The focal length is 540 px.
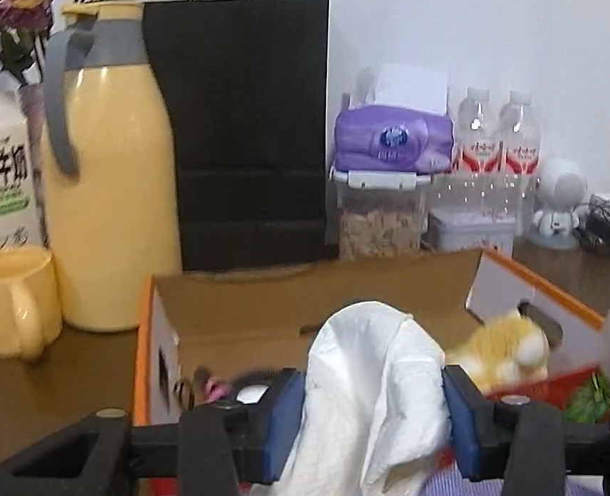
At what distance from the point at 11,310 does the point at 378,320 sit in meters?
0.395

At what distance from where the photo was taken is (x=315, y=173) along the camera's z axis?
617 millimetres

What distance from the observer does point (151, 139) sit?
484 mm

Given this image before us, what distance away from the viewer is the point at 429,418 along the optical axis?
12.9 centimetres

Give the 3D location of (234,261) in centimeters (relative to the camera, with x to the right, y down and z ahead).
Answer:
(-8.6, 1.6, 64.4)

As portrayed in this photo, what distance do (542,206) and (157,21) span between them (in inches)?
23.37

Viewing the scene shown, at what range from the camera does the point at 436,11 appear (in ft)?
2.206

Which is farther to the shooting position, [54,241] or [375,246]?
[375,246]

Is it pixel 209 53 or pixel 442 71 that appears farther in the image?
pixel 442 71

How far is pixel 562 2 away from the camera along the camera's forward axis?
67.5 cm

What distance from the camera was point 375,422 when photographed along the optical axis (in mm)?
134

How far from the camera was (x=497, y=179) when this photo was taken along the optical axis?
27.86 inches

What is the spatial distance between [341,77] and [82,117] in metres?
0.372

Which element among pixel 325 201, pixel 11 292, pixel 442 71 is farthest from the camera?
pixel 442 71

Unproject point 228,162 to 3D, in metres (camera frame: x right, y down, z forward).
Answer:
(-0.090, -0.099, 0.612)

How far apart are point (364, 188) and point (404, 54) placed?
226 millimetres

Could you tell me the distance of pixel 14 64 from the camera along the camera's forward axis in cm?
53.6

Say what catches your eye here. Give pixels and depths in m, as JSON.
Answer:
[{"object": "plush toy", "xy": [502, 346], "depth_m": 0.329}]
